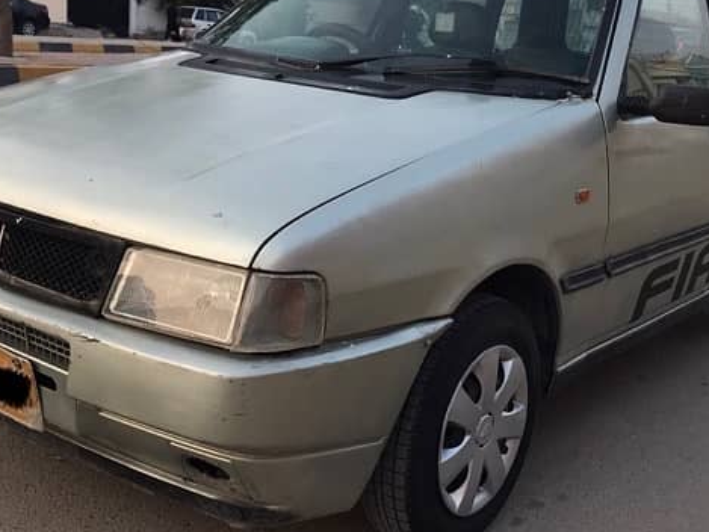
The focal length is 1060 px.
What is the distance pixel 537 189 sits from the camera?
286cm

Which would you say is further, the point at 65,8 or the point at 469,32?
the point at 65,8

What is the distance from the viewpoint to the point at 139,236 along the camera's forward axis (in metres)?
2.30

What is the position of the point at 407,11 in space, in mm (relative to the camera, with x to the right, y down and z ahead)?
(182, -875, 3608)

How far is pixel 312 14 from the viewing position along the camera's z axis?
376 cm

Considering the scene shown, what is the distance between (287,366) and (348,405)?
20cm

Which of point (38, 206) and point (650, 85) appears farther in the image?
point (650, 85)

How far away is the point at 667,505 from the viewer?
3.32 meters

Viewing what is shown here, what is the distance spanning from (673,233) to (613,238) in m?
0.49

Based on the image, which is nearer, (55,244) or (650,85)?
(55,244)

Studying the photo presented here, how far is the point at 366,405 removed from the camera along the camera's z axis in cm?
241

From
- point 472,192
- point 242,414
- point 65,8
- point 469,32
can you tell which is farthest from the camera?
point 65,8

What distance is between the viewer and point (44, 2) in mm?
38642

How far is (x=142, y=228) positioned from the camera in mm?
2305

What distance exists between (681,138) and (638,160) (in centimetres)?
32

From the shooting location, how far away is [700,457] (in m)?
3.70

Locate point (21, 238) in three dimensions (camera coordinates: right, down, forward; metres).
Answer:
(-0.78, -0.07, 2.48)

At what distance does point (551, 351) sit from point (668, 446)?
2.98ft

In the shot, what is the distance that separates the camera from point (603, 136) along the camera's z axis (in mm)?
3148

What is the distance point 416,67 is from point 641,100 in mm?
719

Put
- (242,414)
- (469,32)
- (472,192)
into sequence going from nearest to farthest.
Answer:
(242,414)
(472,192)
(469,32)

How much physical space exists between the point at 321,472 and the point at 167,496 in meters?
0.38

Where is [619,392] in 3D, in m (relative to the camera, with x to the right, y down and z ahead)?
(1.06, 0.50, 4.23)
